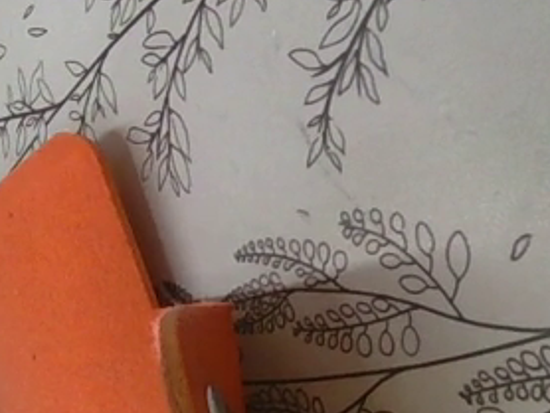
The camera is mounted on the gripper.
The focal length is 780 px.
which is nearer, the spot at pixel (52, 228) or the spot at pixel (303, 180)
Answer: spot at pixel (303, 180)
